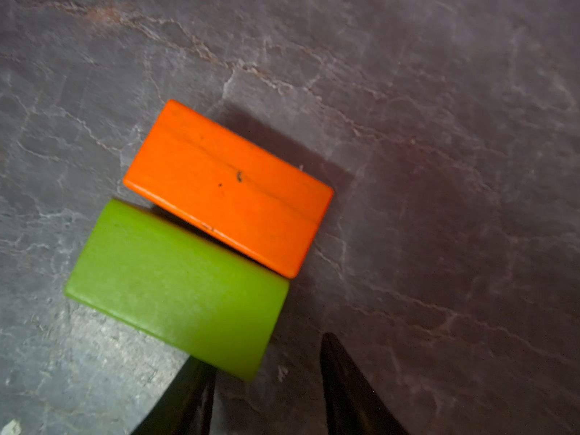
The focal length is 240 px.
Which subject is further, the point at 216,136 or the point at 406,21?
the point at 406,21

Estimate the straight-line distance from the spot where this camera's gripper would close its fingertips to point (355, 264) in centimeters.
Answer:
5.0

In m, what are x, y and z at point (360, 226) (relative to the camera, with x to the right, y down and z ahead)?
(0.030, 0.004, 0.111)

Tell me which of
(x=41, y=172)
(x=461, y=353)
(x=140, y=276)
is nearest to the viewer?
(x=140, y=276)

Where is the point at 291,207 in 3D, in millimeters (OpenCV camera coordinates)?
(0, -3, 76)

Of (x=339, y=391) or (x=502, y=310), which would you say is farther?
(x=502, y=310)

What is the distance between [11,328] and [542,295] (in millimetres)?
225

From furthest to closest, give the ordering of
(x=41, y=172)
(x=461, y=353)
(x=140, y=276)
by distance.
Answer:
1. (x=461, y=353)
2. (x=41, y=172)
3. (x=140, y=276)

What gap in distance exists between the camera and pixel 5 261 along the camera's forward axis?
0.086 m

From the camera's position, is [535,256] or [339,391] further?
[535,256]

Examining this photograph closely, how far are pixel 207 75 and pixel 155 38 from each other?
2.8 cm

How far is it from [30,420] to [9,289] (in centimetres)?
4.7

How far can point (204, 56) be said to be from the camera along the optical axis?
10.5 cm

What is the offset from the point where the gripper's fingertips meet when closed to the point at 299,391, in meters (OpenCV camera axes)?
(0.013, 0.017, 0.006)

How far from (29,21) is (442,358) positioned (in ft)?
0.740

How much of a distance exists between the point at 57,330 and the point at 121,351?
0.026 meters

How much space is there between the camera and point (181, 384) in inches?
2.64

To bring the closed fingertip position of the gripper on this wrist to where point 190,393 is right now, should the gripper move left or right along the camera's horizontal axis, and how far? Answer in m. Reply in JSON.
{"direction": "left", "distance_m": 0.019}

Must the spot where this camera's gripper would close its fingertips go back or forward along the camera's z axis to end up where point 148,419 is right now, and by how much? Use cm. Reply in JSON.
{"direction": "back", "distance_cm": 3.9}

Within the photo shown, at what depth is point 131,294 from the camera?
0.067 m

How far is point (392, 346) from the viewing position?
0.360ft

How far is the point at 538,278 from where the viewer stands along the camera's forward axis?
0.406 ft

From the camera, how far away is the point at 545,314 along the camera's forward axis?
12.3 centimetres

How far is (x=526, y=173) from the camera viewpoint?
127 mm

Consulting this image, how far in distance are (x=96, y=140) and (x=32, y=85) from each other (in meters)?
0.036

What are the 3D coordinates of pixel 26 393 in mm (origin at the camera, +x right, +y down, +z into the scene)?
(-101, 63, 84)

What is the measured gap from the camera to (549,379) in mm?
121
